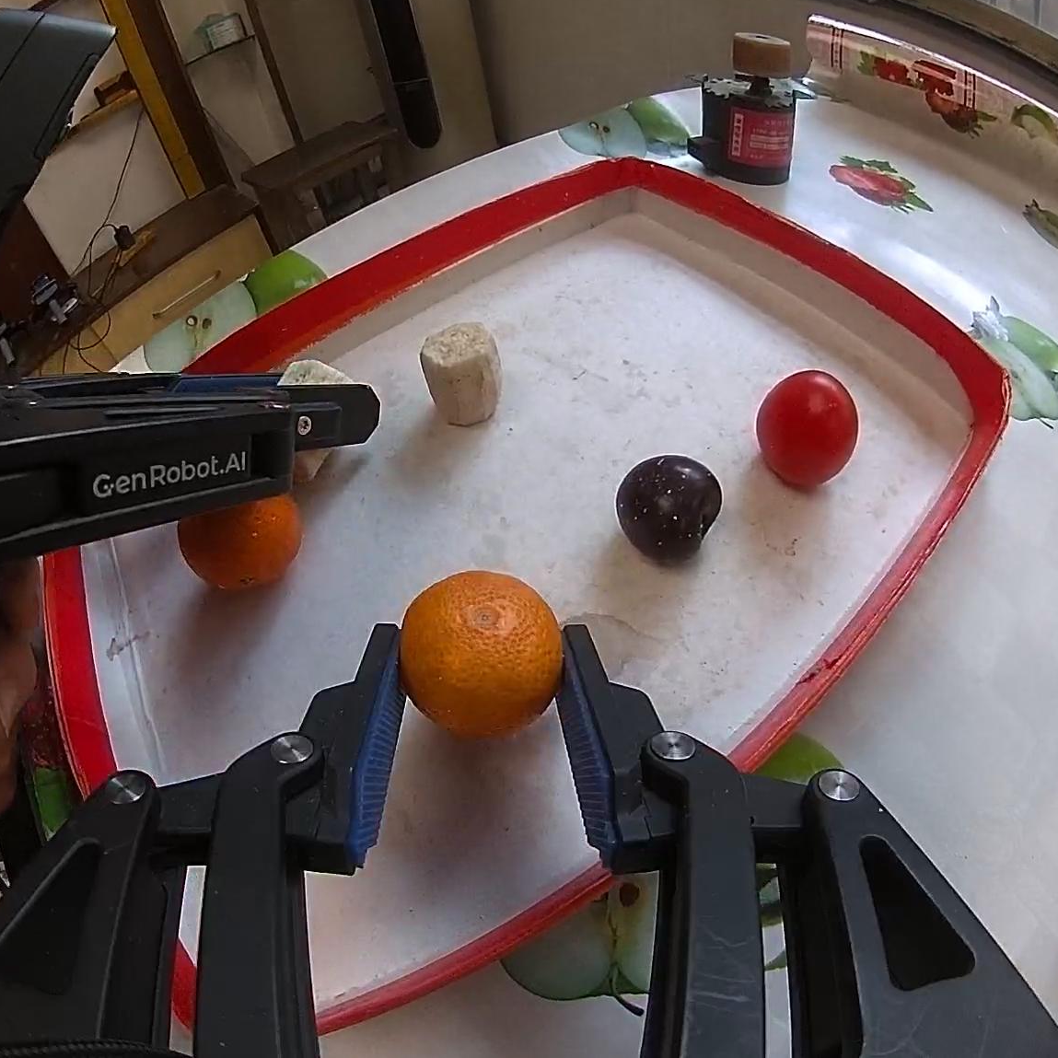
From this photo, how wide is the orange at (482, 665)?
Around 1.3 inches, I'd say.
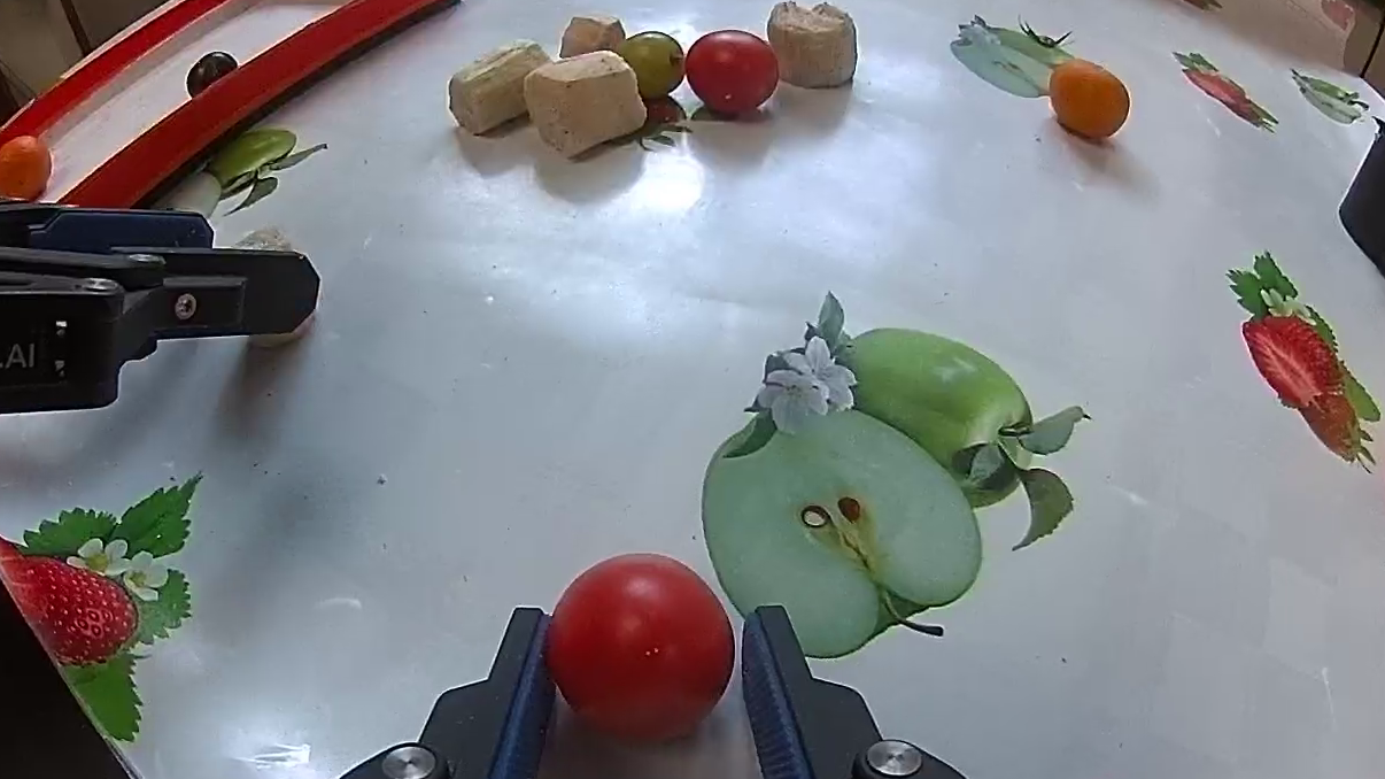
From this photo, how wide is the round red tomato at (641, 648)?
Around 1.2 inches, I'd say.
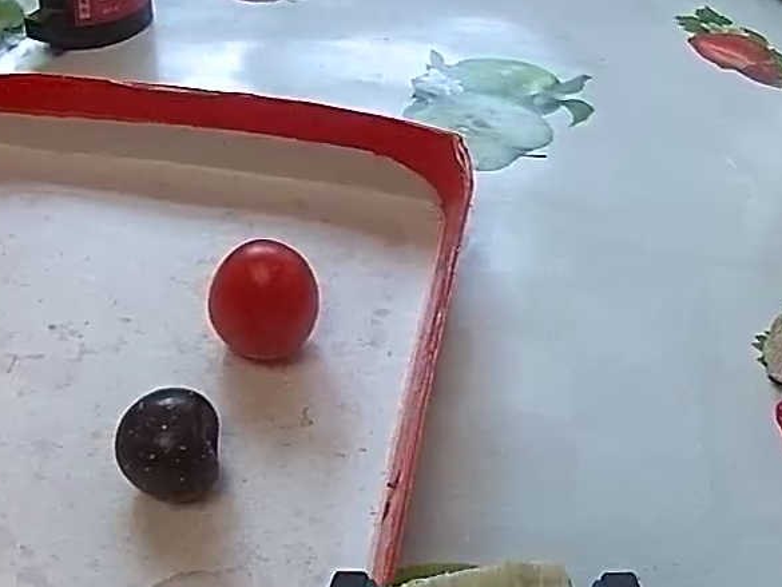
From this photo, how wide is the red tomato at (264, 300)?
Around 1.2 inches, I'd say.
